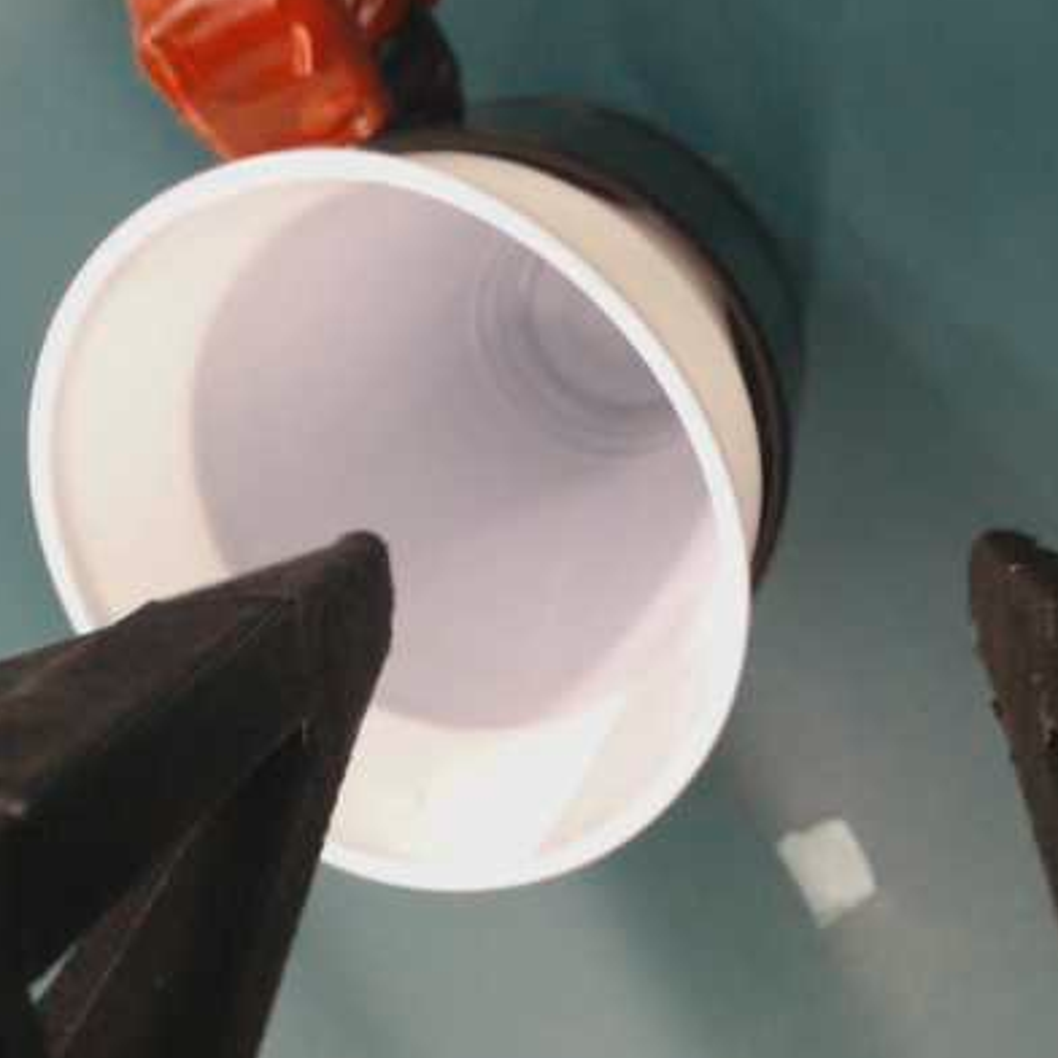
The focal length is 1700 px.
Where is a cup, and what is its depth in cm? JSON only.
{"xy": [481, 346], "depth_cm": 23.6}
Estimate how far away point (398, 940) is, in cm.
29.1
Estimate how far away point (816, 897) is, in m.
0.282
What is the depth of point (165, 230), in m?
0.166
